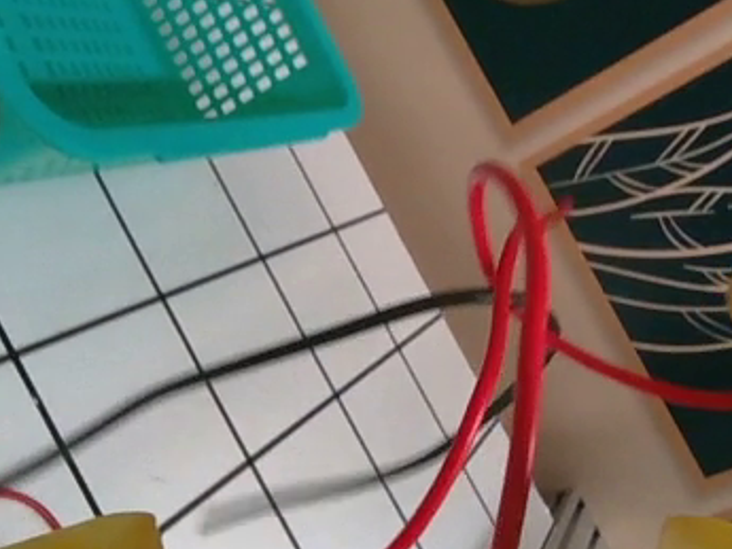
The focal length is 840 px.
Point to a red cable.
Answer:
(523, 441)

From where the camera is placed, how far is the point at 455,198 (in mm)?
761

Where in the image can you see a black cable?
(145, 395)

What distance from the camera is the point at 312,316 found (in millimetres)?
559

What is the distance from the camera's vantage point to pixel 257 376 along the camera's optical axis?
490 millimetres

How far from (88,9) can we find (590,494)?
0.58 metres

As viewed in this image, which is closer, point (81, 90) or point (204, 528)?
point (204, 528)

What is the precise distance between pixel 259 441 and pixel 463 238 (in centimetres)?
35.6

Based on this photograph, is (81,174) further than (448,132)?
No

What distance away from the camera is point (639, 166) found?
68.8 cm

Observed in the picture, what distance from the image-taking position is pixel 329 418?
52.6cm

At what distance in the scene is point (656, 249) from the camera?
69.6 cm

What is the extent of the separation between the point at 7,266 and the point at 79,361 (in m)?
0.05

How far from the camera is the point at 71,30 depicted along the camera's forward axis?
18.90 inches

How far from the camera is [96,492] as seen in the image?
0.37 meters

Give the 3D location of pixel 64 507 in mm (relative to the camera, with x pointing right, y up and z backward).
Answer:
(-126, -97, -357)

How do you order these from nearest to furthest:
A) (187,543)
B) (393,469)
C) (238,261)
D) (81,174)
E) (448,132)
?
(187,543) → (81,174) → (238,261) → (393,469) → (448,132)

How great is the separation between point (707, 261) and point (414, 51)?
1.022 feet

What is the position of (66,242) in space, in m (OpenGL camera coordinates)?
(-0.148, 0.016, -0.419)
